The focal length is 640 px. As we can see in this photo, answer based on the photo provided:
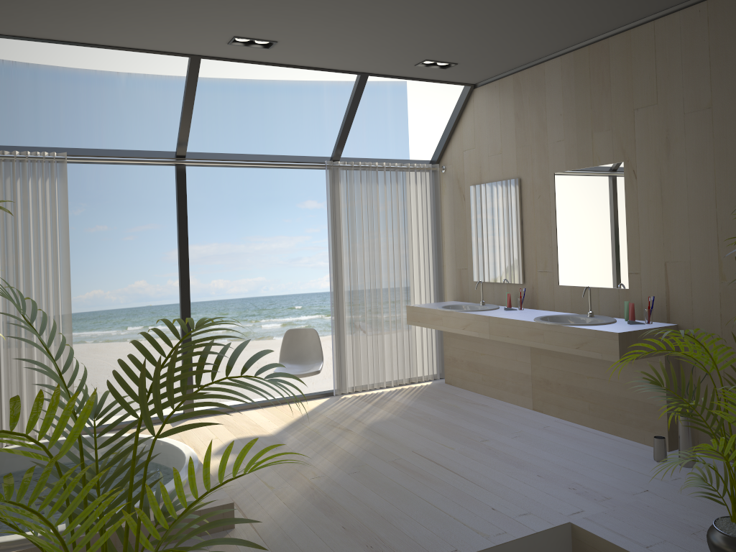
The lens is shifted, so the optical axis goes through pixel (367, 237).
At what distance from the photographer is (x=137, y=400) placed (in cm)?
157

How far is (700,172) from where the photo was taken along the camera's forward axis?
3.83 metres

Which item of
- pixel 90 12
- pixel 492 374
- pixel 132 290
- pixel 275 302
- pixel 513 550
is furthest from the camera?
pixel 275 302

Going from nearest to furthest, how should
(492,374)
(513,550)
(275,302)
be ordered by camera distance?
(513,550)
(492,374)
(275,302)

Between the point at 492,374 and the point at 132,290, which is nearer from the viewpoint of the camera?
the point at 492,374

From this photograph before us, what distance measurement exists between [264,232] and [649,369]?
12502mm

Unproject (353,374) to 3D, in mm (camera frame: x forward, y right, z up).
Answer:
(5684, -132, -1224)

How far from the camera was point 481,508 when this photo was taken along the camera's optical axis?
10.5 ft

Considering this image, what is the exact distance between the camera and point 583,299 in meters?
4.67

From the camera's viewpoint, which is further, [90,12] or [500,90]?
[500,90]

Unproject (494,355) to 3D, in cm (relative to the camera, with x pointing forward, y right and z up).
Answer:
(539, 107, -100)

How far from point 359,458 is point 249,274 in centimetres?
1192

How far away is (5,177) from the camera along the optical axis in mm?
4471

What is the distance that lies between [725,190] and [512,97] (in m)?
2.04

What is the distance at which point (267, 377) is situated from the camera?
5.54 feet

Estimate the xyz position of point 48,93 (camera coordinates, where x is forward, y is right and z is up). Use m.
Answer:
(13.92, -6.99, 3.17)

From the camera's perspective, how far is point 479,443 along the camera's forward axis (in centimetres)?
422

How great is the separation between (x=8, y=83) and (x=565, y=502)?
14.2 metres

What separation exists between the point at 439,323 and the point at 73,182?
11.5m

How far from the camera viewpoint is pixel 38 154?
458 cm

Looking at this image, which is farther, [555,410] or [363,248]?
[363,248]

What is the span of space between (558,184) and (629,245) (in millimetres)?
798

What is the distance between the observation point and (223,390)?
60.3 inches
